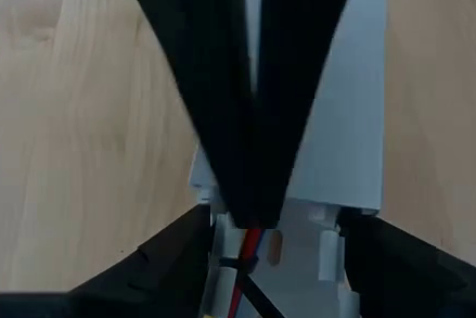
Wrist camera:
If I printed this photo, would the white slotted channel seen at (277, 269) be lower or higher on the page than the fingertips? lower
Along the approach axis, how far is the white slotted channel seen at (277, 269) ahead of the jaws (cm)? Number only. 0.9
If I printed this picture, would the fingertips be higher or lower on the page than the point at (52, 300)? higher
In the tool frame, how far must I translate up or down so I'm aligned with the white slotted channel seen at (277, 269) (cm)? down 2.5
